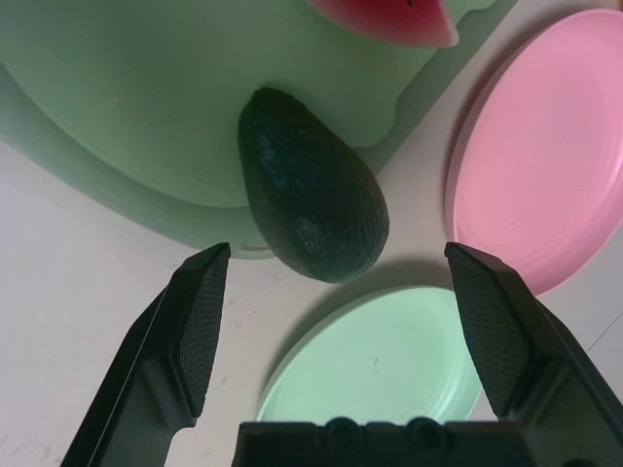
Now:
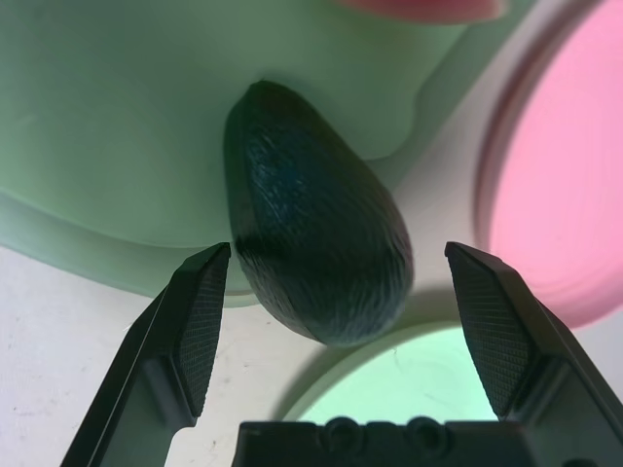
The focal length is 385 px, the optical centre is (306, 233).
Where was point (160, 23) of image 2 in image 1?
[209, 33]
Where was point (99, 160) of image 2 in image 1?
[155, 133]
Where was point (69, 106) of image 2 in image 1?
[138, 91]
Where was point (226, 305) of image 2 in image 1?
[242, 258]
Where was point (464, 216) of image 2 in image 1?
[434, 199]
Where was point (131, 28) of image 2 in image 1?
[189, 35]
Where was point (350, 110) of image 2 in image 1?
[347, 107]
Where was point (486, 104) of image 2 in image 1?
[452, 109]
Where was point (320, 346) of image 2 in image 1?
[315, 301]
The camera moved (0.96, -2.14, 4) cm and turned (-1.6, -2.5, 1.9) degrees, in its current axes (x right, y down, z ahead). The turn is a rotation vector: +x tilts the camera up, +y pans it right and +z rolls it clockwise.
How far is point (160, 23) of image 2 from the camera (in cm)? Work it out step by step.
Match in image 1: (209, 33)
Lens distortion: small
With the camera's turn undone = (209, 33) rotated by (1.6, 2.5, -1.9) degrees = (219, 24)
Shift in x = 219 - 160 = 59 px
Pixels from centre = 219 - 306 = -87 px
Depth = (focal length * move right - pixels from centre * move ahead) / shift = (385 * 0.96 - (-87) * 4) / 59 = (369.6 - (-348)) / 59 = 717.6 / 59 = 12.2 cm
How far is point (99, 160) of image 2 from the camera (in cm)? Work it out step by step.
Match in image 1: (155, 133)
Lens distortion: small
With the camera's turn undone = (155, 133) rotated by (1.6, 2.5, -1.9) degrees = (170, 128)
Shift in x = 170 - 99 = 71 px
Pixels from centre = 170 - 306 = -136 px
Depth = (focal length * move right - pixels from centre * move ahead) / shift = (385 * 0.96 - (-136) * 4) / 71 = (369.6 - (-544)) / 71 = 913.6 / 71 = 12.9 cm
